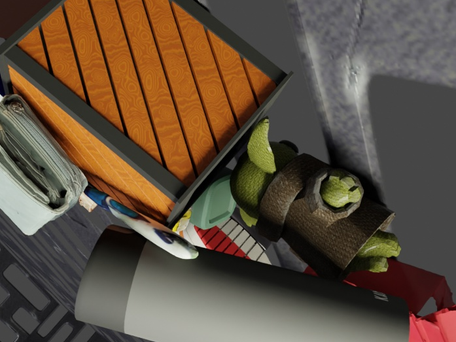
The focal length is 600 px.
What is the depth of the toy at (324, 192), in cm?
51.6
